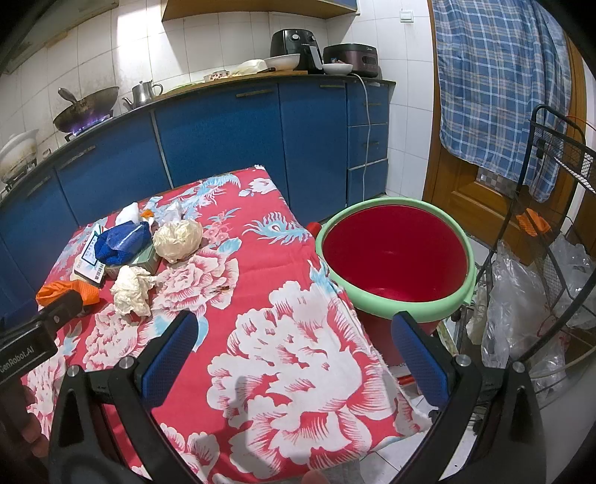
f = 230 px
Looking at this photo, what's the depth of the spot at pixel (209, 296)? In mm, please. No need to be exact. 219 millimeters.
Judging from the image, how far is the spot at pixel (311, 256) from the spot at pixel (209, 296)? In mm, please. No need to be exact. 118 millimeters.
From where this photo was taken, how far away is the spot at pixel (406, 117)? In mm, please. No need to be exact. 1067 millimeters.
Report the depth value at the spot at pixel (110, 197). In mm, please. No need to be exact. 550 millimeters.
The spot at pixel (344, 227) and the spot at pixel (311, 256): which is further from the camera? The spot at pixel (344, 227).
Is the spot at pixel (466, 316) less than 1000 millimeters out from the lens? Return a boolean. True
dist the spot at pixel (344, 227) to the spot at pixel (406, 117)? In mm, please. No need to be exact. 1131 millimeters.
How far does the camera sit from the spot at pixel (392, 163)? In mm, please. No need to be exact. 1317 millimeters.
